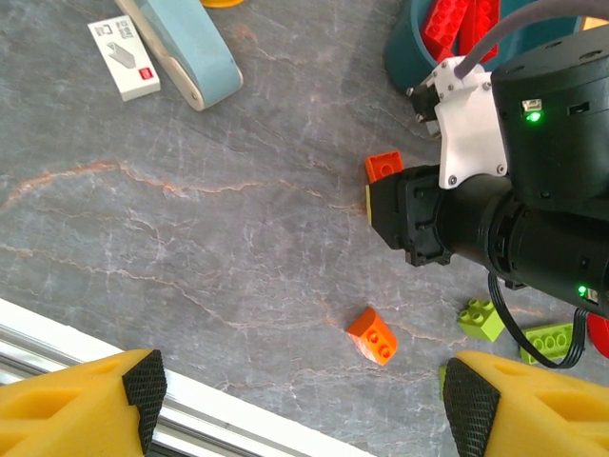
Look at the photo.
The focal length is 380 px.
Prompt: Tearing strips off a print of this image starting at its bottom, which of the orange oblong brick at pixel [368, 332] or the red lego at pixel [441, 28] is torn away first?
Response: the orange oblong brick

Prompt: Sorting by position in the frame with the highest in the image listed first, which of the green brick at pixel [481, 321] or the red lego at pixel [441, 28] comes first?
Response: the red lego

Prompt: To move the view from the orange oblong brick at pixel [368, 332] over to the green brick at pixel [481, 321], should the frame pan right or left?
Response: right

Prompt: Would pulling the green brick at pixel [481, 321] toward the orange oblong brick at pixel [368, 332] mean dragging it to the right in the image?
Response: no

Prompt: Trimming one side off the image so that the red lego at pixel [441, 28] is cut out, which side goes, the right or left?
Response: right

